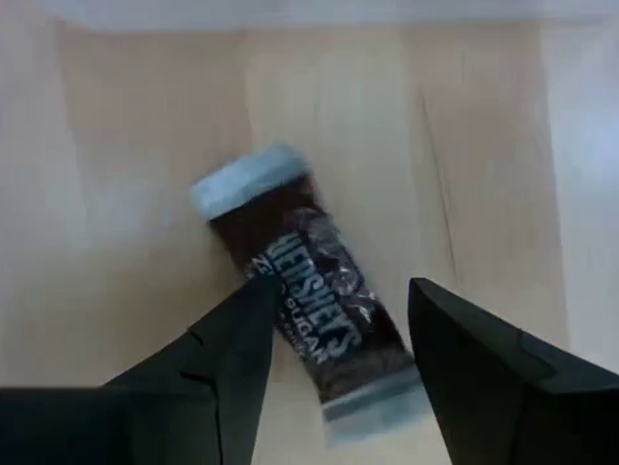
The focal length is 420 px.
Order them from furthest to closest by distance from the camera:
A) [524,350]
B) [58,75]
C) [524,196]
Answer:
[524,196] > [58,75] > [524,350]

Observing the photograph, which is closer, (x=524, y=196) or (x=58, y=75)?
(x=58, y=75)

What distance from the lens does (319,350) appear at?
0.360 feet

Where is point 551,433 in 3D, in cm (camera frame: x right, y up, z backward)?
(3.2, -2.6, -5.5)

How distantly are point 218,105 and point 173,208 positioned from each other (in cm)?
3.0

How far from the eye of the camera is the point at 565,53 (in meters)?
0.12

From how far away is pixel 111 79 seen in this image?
10.5 centimetres

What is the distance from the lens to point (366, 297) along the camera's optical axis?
11.1 centimetres

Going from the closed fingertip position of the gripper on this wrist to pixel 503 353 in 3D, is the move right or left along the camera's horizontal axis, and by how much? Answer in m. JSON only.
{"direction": "right", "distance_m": 0.020}

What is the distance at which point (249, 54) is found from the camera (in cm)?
11.0

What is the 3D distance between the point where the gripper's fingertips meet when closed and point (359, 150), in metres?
0.04

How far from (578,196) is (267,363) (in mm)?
109

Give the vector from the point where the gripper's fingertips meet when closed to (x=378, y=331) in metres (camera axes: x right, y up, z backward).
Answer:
(0.007, -0.008, -0.002)

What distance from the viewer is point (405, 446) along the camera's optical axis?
5.03 inches

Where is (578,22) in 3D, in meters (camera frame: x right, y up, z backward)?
(0.081, 0.063, -0.124)

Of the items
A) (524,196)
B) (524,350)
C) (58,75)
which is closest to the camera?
(524,350)

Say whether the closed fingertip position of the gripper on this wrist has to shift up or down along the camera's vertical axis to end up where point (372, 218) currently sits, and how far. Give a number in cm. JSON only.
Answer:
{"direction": "up", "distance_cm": 2.2}

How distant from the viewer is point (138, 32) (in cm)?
10.5

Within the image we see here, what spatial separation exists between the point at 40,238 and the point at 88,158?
0.93 inches

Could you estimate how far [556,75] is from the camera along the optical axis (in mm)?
126

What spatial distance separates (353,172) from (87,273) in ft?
0.25

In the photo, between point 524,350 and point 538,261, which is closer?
point 524,350

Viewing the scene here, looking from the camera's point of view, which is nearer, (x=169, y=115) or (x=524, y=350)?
(x=524, y=350)

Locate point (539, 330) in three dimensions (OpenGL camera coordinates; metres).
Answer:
(0.074, -0.031, -0.133)

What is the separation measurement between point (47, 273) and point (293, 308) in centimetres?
6.4

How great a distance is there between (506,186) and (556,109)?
0.03 meters

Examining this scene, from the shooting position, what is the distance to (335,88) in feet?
0.38
